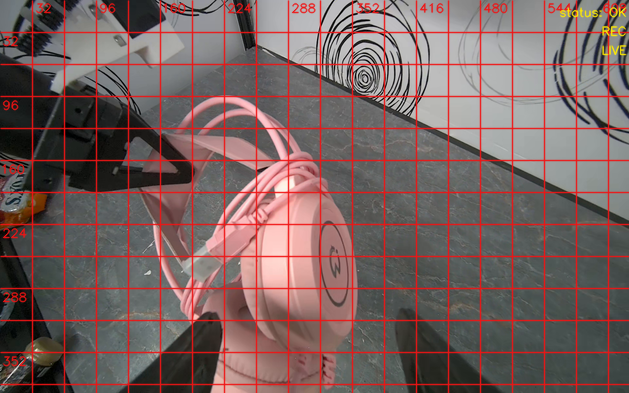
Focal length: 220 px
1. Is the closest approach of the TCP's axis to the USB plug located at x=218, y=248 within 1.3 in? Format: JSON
{"value": false}
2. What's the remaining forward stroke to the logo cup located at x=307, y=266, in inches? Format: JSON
{"value_in": 1.0}
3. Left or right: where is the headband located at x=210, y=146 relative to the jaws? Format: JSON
{"value": "left"}
